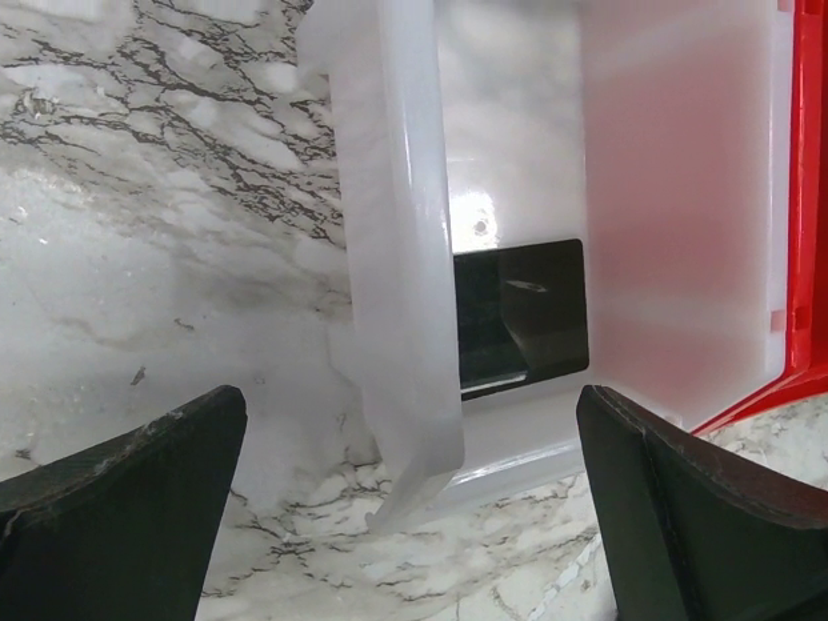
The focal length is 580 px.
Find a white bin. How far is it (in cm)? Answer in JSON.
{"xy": [462, 172], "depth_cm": 20.4}
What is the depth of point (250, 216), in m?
0.177
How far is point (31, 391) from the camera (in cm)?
15.8
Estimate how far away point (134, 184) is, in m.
0.163
